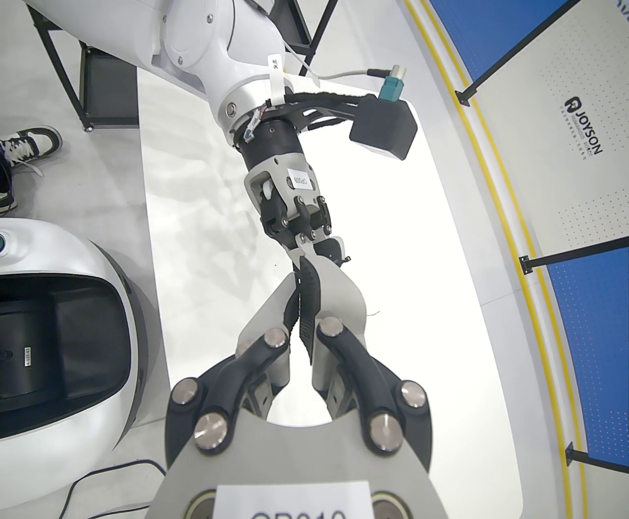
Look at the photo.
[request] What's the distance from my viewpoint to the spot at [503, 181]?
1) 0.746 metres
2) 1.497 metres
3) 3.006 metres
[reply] 2)
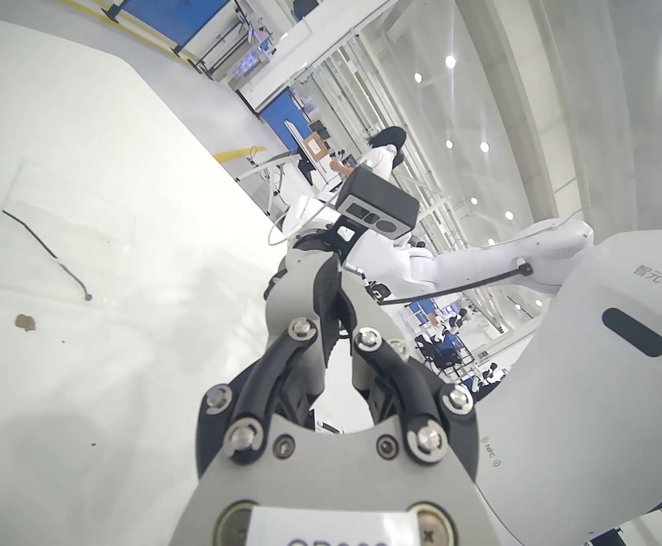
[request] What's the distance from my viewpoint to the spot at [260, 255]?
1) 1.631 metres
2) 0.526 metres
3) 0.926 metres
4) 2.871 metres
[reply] 2)
